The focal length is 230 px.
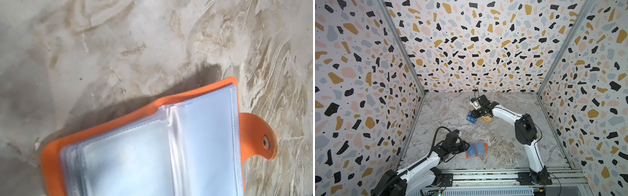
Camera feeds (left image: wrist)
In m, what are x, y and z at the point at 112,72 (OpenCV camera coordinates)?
(-0.024, -0.013, 0.130)

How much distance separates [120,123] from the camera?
0.126 m

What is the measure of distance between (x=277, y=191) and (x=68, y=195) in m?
0.277

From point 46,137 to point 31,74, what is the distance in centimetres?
2.8

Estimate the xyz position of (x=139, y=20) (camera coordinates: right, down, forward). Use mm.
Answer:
(-11, -43, 139)

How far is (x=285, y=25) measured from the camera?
283 mm

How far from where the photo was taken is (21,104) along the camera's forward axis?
10.0 centimetres

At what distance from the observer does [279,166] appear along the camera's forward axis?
0.978ft

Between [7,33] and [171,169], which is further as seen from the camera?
[171,169]

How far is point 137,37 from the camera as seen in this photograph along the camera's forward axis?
0.456 ft

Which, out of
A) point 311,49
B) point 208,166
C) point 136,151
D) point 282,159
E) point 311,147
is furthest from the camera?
point 311,147

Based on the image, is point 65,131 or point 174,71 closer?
point 65,131

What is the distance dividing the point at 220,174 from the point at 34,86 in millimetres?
128

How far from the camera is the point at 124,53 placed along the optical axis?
0.134 meters

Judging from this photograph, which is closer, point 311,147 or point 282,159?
point 282,159

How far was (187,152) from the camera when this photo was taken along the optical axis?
14.3cm

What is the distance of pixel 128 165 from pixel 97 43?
0.061 meters

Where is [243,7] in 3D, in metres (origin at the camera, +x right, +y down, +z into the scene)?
(0.079, -0.077, 0.217)

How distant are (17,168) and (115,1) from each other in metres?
0.090

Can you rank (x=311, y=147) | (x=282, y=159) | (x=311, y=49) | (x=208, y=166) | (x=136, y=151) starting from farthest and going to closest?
(x=311, y=147)
(x=311, y=49)
(x=282, y=159)
(x=208, y=166)
(x=136, y=151)

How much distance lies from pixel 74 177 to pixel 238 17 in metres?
0.183

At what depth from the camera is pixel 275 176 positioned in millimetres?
292

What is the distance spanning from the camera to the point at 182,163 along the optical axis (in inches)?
5.53
